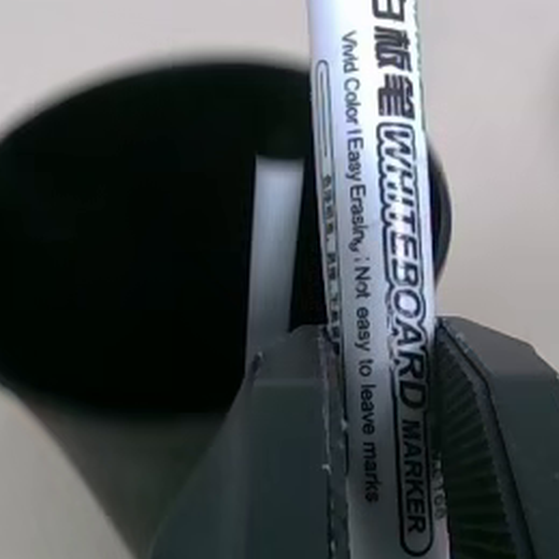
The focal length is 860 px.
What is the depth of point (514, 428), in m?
0.072
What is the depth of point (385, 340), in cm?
9.8
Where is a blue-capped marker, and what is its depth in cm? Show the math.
Location: (366, 190)
Edge pixels: (326, 278), (433, 272)
Size in the image = sqrt((433 - 326)^2 + (278 - 272)^2) = 107 px
Real size ≈ 1.3 cm
Depth = focal length * real size / size in the image = 860 * 1.3 / 107 = 10.4 cm
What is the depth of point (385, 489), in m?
0.097
